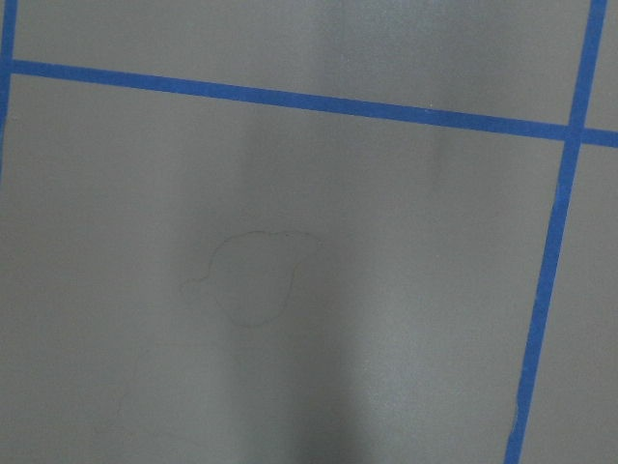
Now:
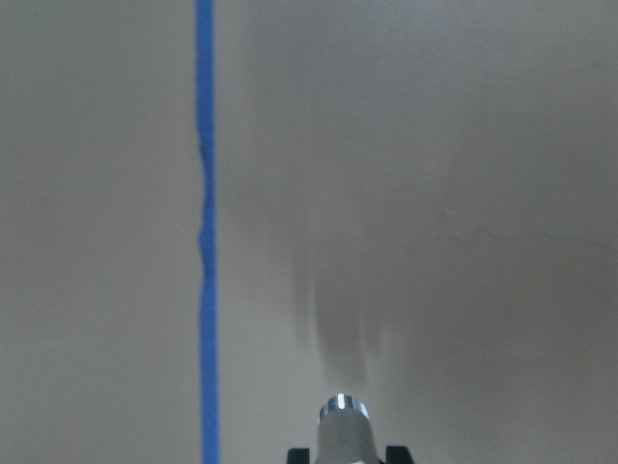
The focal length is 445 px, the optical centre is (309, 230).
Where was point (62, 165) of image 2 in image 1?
out of view
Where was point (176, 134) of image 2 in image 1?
out of view
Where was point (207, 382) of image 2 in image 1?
out of view
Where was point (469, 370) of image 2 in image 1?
out of view
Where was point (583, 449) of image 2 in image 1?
out of view
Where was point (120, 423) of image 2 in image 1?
out of view
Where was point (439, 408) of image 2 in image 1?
out of view
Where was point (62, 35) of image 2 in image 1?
out of view
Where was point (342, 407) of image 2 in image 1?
out of view
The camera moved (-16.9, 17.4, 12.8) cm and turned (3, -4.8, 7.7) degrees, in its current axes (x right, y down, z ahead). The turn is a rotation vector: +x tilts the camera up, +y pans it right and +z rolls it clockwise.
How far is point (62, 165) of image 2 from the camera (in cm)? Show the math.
In image 1: out of view, so can't triangulate
Depth ≈ 24.6 cm
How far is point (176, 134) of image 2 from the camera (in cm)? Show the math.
In image 1: out of view, so can't triangulate
Depth ≈ 23.4 cm
